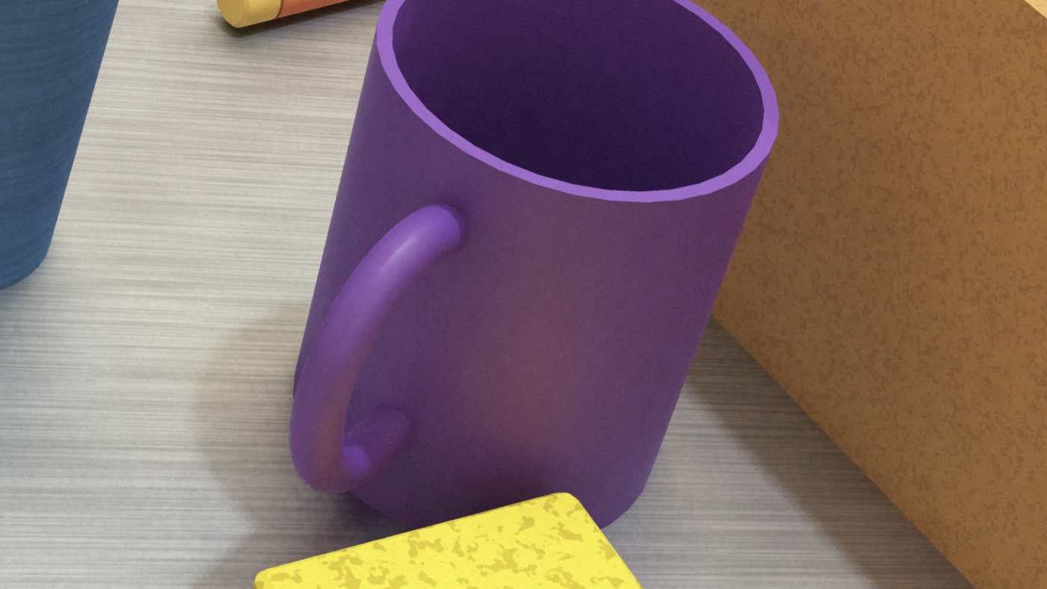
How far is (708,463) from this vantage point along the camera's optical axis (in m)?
0.537

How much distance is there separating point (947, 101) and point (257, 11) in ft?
0.628

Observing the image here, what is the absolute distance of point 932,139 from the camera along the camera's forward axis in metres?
0.506

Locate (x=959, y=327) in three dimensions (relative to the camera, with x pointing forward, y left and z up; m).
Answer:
(0.512, -0.090, -0.007)

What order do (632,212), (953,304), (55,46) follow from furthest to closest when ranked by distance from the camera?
1. (953,304)
2. (55,46)
3. (632,212)

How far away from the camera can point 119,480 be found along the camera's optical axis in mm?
493

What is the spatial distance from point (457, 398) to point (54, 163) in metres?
0.101

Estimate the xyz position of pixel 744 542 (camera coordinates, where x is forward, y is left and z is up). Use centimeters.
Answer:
(52.1, -4.6, -5.2)

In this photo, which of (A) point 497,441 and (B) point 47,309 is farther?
(B) point 47,309

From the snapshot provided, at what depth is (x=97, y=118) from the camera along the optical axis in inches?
22.77

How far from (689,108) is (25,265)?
14.5 centimetres

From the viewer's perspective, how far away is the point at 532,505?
0.479 metres

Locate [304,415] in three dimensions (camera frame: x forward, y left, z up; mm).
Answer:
(446, 39, -22)

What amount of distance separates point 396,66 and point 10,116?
0.082 meters

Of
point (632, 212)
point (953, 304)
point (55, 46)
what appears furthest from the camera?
point (953, 304)

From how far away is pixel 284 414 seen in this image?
1.700 ft

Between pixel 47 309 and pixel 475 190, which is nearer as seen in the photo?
pixel 475 190

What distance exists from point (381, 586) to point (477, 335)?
51mm

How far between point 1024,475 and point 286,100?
20.4 centimetres

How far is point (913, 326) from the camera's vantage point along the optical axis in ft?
1.717

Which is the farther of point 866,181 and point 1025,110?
point 866,181

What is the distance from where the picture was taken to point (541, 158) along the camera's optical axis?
1.750 ft

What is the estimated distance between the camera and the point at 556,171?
1.755 ft
